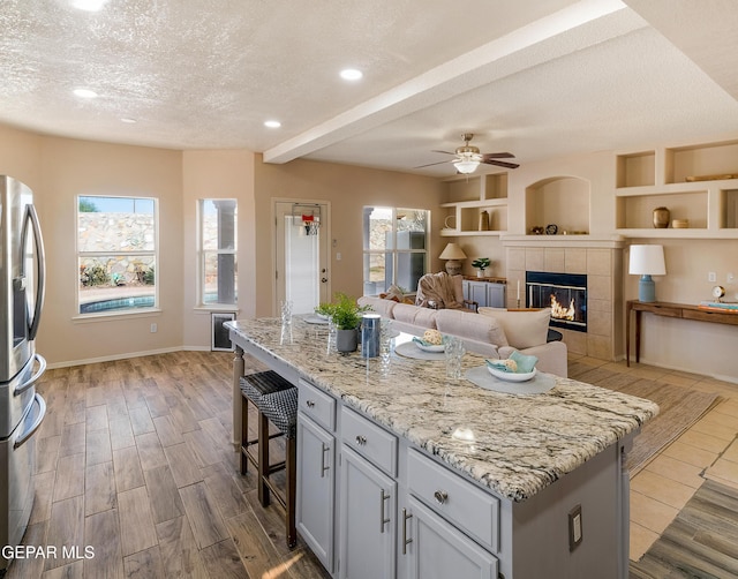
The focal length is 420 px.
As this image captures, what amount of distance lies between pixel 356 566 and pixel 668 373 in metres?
5.23

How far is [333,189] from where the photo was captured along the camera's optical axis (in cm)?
675

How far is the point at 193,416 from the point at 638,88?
4.70m

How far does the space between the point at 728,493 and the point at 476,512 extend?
2.57 m

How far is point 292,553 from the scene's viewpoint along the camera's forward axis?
2.12 meters

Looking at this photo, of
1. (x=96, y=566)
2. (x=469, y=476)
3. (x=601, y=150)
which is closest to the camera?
(x=469, y=476)

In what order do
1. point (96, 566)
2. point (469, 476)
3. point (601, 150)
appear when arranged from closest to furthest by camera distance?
point (469, 476), point (96, 566), point (601, 150)

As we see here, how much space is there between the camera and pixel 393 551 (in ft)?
4.82

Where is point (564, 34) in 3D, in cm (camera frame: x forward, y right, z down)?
(234, 108, -142)

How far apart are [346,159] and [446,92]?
11.5ft

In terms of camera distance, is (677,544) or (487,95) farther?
(487,95)

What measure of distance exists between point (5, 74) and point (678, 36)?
4.50 meters

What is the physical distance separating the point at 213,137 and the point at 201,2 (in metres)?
3.06

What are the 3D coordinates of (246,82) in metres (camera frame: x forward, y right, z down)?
(3.39, -0.98, -1.66)

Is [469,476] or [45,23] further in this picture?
[45,23]

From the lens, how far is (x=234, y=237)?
610 centimetres

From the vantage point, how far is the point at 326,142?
4824 millimetres

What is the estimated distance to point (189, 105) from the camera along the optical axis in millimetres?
3941

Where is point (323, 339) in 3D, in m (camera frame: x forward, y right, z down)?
(2.62, -0.28, 0.31)

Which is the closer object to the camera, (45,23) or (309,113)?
(45,23)

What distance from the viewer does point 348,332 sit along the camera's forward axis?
7.46 feet

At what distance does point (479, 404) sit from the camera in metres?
1.57

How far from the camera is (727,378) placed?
197 inches
